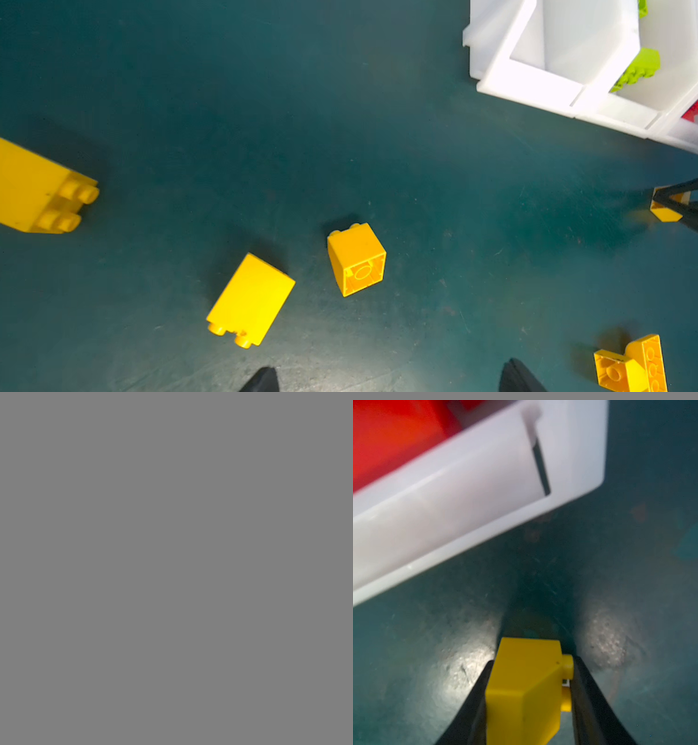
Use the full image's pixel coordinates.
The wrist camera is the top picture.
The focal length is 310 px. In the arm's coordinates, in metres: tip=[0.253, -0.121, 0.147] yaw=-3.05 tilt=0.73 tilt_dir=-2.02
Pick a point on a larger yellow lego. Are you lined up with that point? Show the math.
Larger yellow lego: at (15, 180)
Where the gripper would land if lowered straight down: (306, 286)
Error right in the image ≈ -0.137 m
Error up in the image ≈ 0.058 m
Image right, in the arm's axes = (cos(yaw), sin(yaw)) = (cos(-3.05), sin(-3.05)) = (-0.996, -0.091)
Image up, in the arm's axes = (-sin(yaw), cos(yaw)) = (0.091, -0.996)
Move = error right × image right + error up × image up = -0.137 × (-0.996, -0.091) + 0.058 × (0.091, -0.996) = (0.142, -0.045) m
Target = tip + move = (0.253, -0.121) + (0.142, -0.045) = (0.395, -0.166) m
Length of the move = √(0.142² + (-0.045)²) = 0.149 m
Lined up (within 0.02 m)? 0.149 ≥ 0.02, so no
